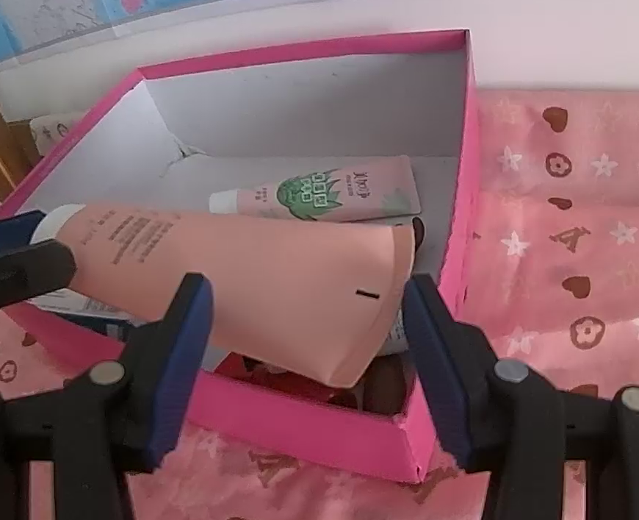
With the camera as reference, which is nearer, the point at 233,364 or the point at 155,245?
the point at 155,245

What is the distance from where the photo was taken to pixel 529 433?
0.069 m

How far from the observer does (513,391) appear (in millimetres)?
79

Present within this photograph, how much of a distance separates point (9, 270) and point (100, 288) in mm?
37

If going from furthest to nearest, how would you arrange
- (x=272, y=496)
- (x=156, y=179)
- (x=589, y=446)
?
1. (x=156, y=179)
2. (x=272, y=496)
3. (x=589, y=446)

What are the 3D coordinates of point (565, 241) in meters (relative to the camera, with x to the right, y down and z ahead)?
(0.161, -0.006, 0.267)

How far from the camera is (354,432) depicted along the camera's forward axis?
0.140 meters

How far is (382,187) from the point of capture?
12.32 inches

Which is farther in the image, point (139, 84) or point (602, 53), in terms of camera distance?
point (139, 84)

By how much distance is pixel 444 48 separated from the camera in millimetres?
258

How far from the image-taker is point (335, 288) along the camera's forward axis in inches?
5.24

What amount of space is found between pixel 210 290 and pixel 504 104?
262mm

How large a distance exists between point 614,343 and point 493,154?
167 mm

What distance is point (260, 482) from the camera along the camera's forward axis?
0.218 meters

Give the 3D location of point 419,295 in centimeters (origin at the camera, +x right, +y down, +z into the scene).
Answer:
(2.6, 1.0, 11.5)

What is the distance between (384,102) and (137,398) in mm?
281

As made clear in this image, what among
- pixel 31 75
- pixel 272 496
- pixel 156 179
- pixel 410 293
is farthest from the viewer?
pixel 31 75

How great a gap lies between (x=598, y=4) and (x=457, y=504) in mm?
309

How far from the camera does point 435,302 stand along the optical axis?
0.111 metres

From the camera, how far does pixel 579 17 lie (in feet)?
0.789

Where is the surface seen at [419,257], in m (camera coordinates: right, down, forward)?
(0.062, 0.000, 0.280)

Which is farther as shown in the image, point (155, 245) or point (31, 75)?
point (31, 75)

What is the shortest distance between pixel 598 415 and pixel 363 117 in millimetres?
290
